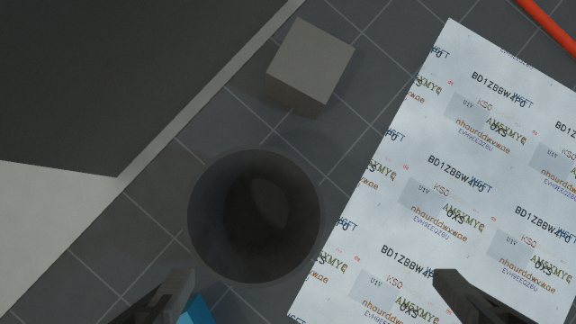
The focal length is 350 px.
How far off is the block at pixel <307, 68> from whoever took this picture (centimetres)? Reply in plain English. It's roughly 25.1 centimetres from the lens.
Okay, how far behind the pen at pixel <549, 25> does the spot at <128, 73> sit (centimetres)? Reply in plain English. Roughly 36.6 centimetres farther from the camera.
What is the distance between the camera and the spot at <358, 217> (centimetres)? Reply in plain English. Depth: 29.1 centimetres.
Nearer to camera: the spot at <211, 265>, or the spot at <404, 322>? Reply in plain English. It looks like the spot at <211, 265> is nearer.
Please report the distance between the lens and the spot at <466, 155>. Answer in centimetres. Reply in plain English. I'd estimate 30.4 centimetres.
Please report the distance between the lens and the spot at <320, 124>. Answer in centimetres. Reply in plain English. I'd say 29.8 centimetres.
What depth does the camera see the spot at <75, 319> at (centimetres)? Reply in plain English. Estimated at 26.6 centimetres.
